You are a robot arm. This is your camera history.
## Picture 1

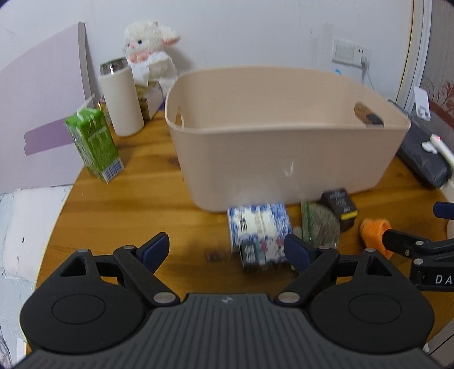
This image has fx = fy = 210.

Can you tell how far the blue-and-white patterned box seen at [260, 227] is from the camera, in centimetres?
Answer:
approximately 20.8 centimeters
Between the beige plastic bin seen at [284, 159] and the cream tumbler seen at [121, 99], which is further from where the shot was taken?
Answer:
the cream tumbler
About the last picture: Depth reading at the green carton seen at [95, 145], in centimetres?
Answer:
approximately 24.9 centimeters
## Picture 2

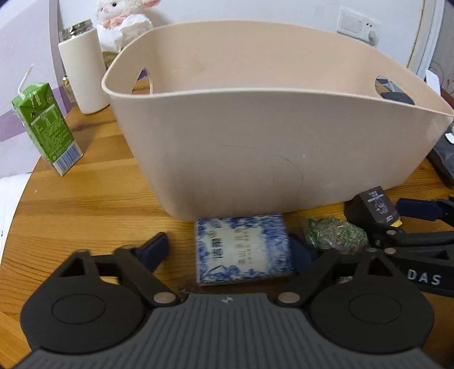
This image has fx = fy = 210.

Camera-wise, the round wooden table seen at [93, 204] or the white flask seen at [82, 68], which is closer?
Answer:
the round wooden table
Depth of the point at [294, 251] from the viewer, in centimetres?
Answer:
approximately 12.5 centimeters
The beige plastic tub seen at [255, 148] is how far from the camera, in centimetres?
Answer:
approximately 9.5 centimeters
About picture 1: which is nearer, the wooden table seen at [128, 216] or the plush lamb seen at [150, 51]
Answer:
the wooden table
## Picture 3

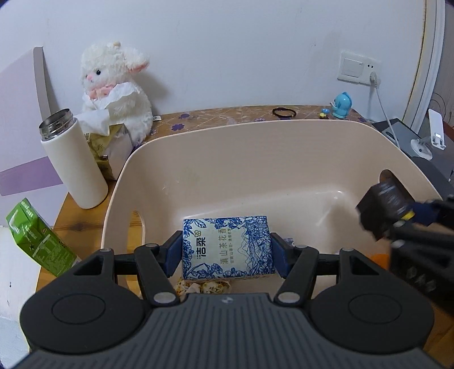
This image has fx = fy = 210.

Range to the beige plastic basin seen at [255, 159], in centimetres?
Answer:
approximately 24.6 centimeters
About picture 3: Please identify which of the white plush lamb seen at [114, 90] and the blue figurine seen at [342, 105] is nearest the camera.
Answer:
the white plush lamb
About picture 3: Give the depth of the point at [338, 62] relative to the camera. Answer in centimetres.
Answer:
approximately 45.6 centimeters
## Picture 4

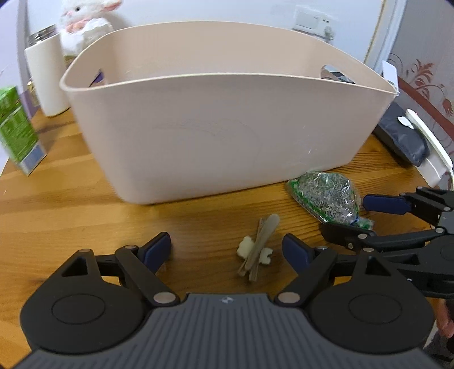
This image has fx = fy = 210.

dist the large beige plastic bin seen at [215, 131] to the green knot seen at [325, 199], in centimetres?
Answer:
approximately 12.0 centimeters
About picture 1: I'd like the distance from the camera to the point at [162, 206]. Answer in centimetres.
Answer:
approximately 26.0 centimeters
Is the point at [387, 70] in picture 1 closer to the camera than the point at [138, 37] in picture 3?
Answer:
no
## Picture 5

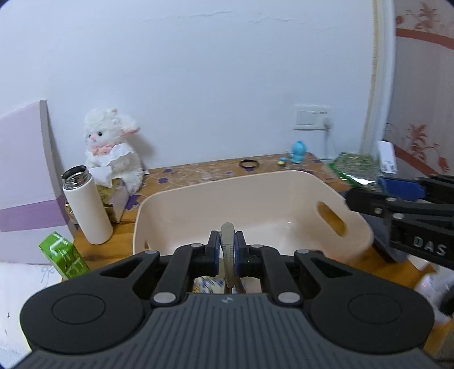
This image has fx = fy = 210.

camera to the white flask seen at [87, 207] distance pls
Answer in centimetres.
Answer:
approximately 32.1 centimeters
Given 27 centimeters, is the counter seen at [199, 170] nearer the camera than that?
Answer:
no
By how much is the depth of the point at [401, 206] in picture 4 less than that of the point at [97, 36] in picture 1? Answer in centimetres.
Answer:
27.8 centimeters
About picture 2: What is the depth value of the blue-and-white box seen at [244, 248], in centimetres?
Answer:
approximately 13.7 centimeters
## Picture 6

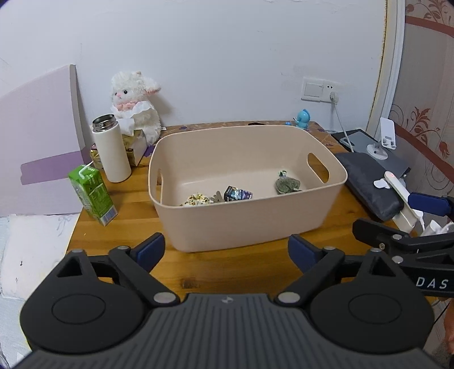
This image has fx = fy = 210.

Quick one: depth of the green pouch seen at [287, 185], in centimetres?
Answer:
approximately 41.9 centimeters
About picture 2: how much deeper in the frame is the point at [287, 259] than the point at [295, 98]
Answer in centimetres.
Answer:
approximately 5.6 centimeters
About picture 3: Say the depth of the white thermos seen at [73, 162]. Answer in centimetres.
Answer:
approximately 23.6 centimeters
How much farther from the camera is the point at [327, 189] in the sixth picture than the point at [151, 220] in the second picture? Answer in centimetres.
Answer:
9.9 centimeters
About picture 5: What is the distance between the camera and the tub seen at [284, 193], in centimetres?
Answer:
approximately 38.9 centimeters
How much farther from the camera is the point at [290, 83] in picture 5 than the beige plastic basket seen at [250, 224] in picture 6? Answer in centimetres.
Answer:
32.1 centimeters
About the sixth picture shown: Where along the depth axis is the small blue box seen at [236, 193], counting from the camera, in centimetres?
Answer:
approximately 39.6 centimeters
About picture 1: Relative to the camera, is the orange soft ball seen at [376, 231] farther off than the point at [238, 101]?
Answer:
no
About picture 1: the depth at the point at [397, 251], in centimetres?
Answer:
approximately 13.5 centimeters
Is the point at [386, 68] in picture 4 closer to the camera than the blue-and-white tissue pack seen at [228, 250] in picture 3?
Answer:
no
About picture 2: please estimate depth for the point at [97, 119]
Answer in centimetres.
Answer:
approximately 27.1 centimeters
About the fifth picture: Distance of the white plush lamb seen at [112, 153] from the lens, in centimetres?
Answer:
approximately 44.6 centimeters
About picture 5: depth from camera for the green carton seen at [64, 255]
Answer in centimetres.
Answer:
approximately 21.1 centimeters
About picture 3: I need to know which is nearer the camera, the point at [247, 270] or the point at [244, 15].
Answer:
the point at [247, 270]
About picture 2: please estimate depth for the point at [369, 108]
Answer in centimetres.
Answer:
approximately 7.9 centimeters
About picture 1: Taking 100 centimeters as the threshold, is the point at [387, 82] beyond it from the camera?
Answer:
no
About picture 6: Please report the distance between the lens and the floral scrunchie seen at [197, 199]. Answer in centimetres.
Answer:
approximately 38.9 centimeters
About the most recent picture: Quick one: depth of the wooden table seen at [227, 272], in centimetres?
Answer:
approximately 29.8 centimeters
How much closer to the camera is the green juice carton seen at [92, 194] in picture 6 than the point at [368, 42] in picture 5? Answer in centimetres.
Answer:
24.6 centimeters
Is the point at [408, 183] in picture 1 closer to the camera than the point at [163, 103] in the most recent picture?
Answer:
yes
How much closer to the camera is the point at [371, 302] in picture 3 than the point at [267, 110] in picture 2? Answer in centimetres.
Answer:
2.9 centimeters
